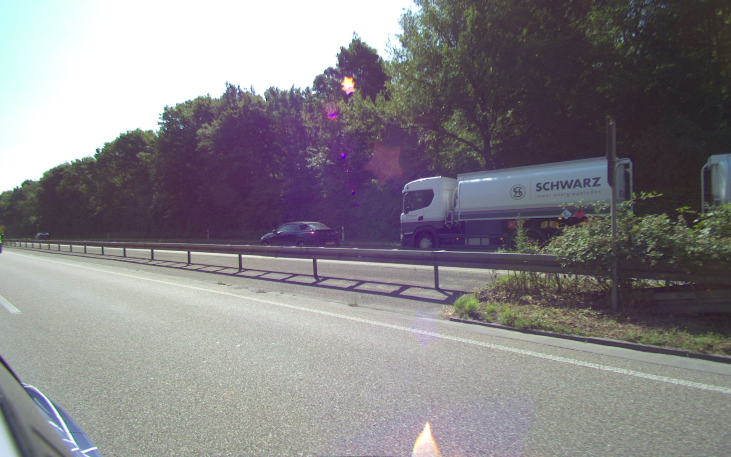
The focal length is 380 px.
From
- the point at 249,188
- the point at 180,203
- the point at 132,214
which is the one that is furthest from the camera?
the point at 132,214

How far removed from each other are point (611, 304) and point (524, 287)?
5.00 feet

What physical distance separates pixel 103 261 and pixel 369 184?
17.7 meters

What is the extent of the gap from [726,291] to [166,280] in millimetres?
13172

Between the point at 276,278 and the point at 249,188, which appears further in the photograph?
the point at 249,188

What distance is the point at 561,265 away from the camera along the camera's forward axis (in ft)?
20.9

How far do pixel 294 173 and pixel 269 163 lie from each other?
9.77m

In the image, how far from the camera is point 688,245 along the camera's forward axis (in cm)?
514

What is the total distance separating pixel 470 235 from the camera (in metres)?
14.6

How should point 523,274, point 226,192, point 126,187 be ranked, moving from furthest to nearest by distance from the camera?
point 126,187
point 226,192
point 523,274

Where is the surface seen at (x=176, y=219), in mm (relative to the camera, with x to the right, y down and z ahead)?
(-25957, -1046, 53782)

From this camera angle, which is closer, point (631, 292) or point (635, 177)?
point (631, 292)

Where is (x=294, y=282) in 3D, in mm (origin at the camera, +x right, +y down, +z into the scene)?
(-1822, 1493, 10511)

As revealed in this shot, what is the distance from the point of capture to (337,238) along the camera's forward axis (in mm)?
14555

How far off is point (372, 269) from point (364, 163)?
21162 mm

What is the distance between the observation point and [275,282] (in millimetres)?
10775

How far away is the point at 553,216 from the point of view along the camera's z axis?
41.6 feet

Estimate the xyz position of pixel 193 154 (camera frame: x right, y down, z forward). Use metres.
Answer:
(-21.29, -9.02, 48.75)

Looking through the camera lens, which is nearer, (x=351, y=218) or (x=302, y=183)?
(x=351, y=218)

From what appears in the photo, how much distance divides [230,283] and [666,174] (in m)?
13.0

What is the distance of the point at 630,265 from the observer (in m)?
5.73

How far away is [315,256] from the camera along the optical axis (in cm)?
1036

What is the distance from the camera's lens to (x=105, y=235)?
238 ft
